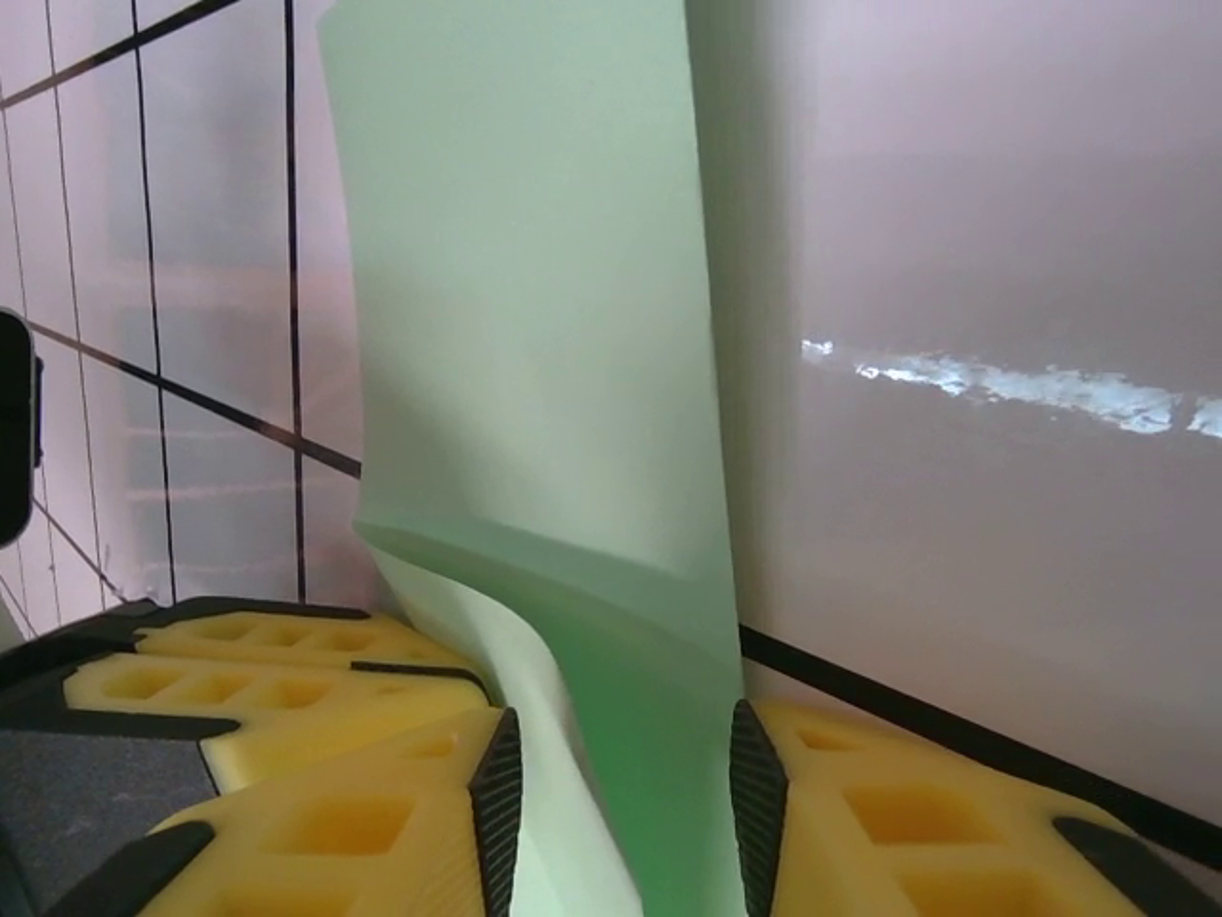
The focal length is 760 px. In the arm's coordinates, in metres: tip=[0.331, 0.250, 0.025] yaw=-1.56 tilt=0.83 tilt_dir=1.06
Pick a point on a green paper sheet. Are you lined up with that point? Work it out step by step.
Green paper sheet: pixel (541, 516)
Going straight down, the gripper lands at: (688, 714)
Error right in the picture ≈ -0.029 m
Error up in the picture ≈ 0.024 m
Picture right, in the arm's axes = (cos(yaw), sin(yaw)) = (cos(-1.56), sin(-1.56)) = (0.011, -1.000)
Picture up, in the arm's axes = (-sin(yaw), cos(yaw)) = (1.000, 0.011)
Move = error right × picture right + error up × picture up = -0.029 × (0.011, -1.000) + 0.024 × (1.000, 0.011) = (0.024, 0.029) m
New position = tip + move = (0.331, 0.250) + (0.024, 0.029) = (0.355, 0.279) m
Distance to move = √(0.024² + 0.029²) = 0.038 m
Lined up (within 0.02 m)? 0.038 ≥ 0.02, so no
